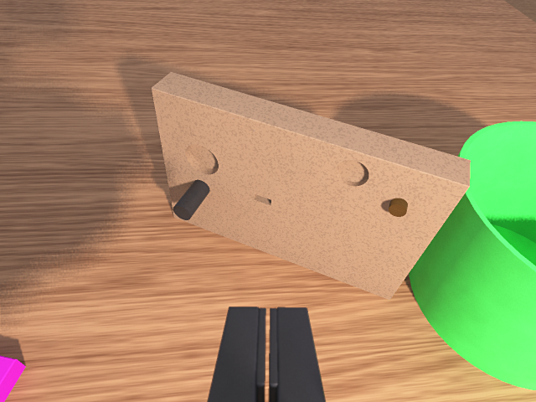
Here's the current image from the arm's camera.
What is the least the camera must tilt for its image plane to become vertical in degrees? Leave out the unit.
48
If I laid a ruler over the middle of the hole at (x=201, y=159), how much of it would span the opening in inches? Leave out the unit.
1
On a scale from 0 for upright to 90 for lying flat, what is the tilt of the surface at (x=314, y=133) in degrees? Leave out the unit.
89
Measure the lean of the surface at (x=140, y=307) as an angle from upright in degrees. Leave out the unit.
90
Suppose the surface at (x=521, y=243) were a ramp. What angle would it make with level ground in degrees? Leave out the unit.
0
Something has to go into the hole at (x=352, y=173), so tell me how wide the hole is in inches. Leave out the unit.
1
